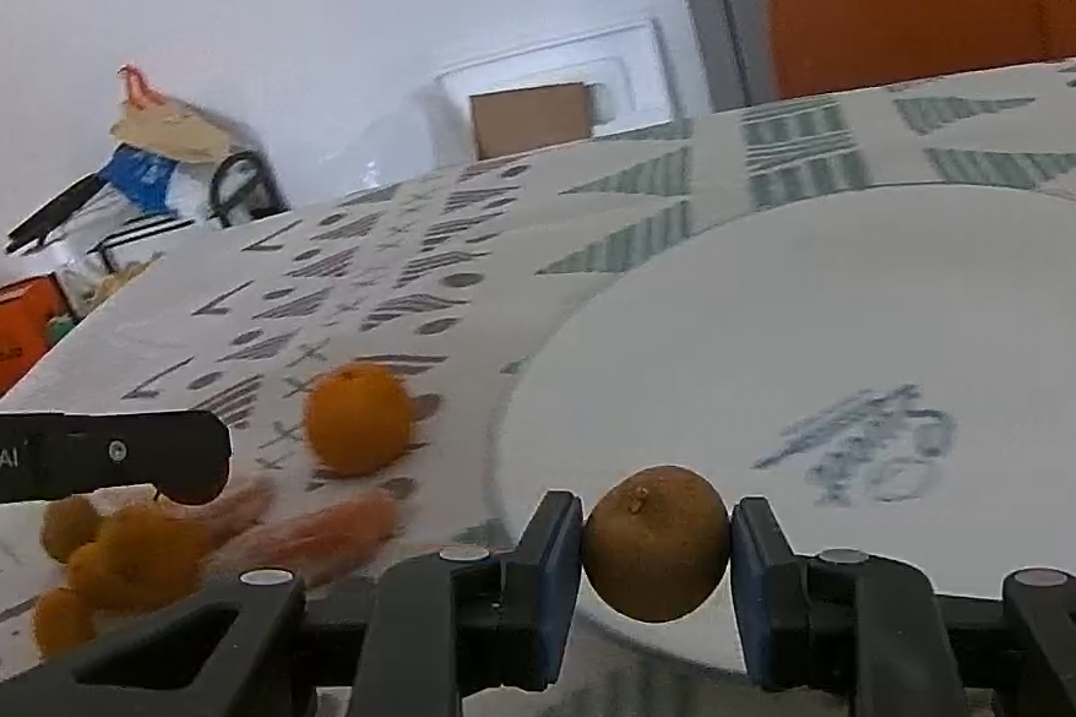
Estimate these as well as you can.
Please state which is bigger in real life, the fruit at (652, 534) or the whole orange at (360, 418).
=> The whole orange.
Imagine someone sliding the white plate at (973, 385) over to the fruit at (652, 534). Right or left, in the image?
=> Left.
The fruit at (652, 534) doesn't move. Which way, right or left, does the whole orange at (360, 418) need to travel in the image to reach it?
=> Right.
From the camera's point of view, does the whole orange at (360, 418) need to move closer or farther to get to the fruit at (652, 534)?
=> Closer.
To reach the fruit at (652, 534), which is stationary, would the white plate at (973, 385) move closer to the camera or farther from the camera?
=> Closer.
